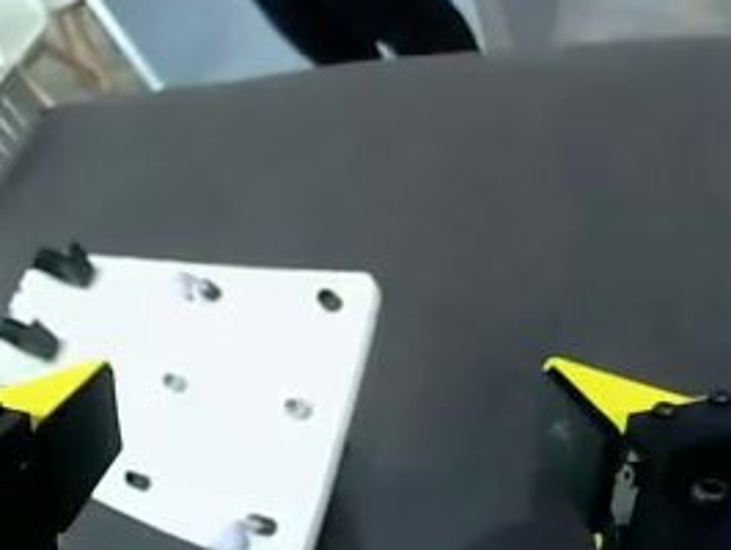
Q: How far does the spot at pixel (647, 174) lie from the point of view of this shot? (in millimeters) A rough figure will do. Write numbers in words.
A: two hundred eighty-one millimetres
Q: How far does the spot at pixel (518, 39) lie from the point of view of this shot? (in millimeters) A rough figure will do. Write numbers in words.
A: one thousand one hundred thirty-two millimetres
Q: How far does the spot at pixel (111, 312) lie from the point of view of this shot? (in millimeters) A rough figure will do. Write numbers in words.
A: three hundred sixty-six millimetres
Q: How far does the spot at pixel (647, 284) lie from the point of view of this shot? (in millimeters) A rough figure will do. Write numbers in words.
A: two hundred fifty-three millimetres
